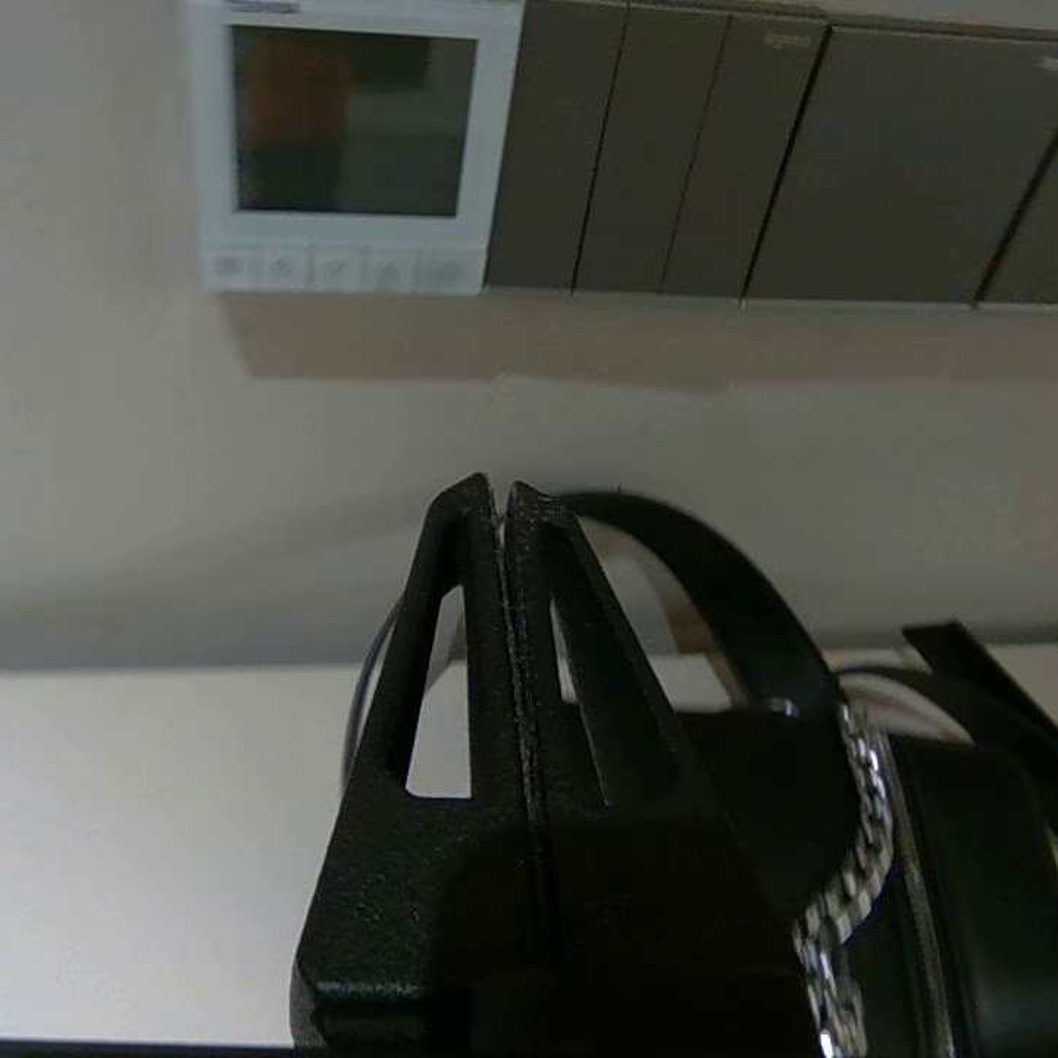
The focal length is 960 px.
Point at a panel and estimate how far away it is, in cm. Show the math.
Location: (351, 146)
Endpoints: (194, 146), (500, 146)
Span in pixels = 500 - 194 = 306 px
Physical span ≈ 8.4 cm
Distance from the camera = focal length · physical span / span in pixels = 960 · 8.4 / 306 = 26.4 cm
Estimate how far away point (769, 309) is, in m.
0.315
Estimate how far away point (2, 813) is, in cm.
34.4
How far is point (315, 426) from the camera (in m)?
0.348
